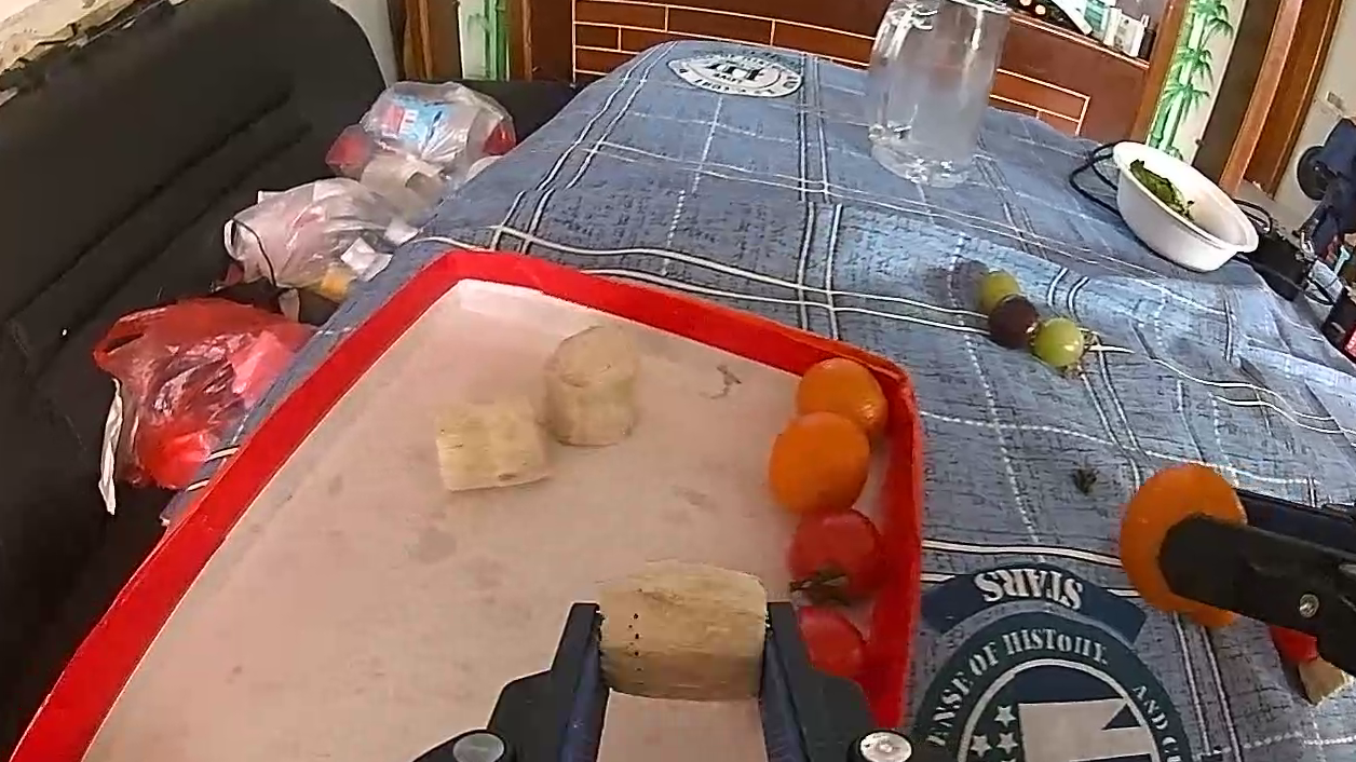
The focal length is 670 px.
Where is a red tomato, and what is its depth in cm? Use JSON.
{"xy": [835, 549], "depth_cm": 18.8}
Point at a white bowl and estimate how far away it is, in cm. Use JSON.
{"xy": [1189, 247], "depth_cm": 39.5}
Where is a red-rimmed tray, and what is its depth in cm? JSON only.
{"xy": [241, 661], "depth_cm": 15.7}
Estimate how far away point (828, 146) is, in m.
0.47
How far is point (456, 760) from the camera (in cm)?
7.5
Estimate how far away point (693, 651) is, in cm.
10.7
